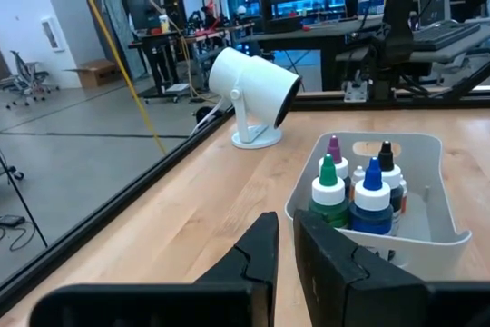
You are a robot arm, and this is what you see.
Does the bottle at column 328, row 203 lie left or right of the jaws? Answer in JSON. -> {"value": "right"}
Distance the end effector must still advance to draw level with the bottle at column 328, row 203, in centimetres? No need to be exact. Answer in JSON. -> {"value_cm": 12}
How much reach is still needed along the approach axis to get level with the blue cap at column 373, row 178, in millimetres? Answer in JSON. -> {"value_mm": 121}
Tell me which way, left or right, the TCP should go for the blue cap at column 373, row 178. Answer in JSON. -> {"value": "right"}
